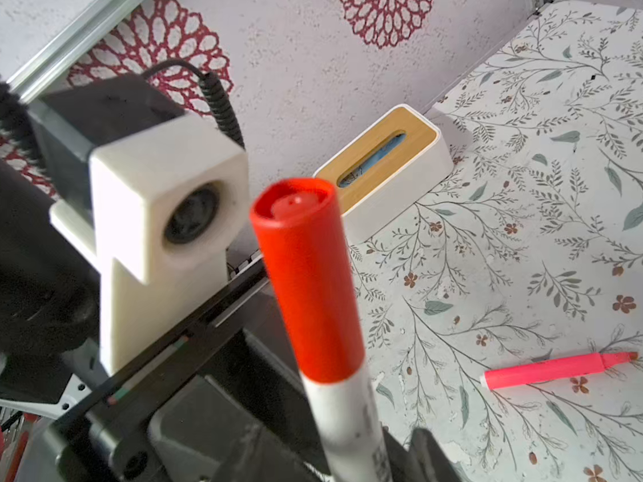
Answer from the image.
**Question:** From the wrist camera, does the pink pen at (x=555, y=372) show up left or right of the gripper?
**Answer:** right

